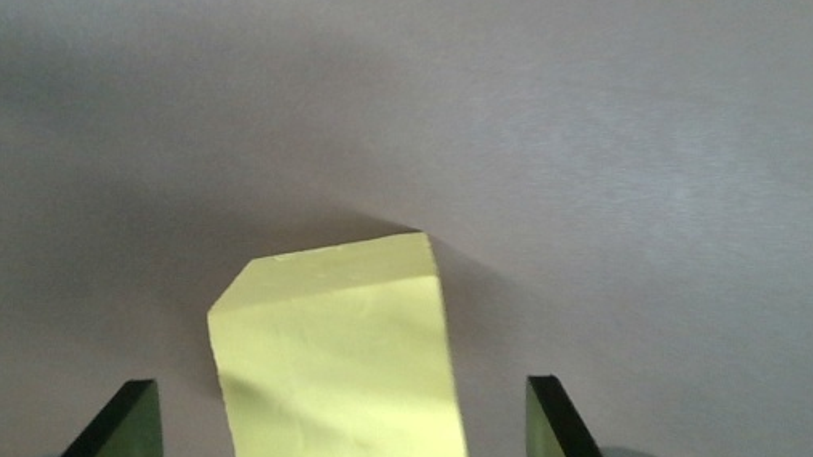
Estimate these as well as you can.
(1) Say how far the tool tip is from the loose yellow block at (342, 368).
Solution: approx. 0.5 cm
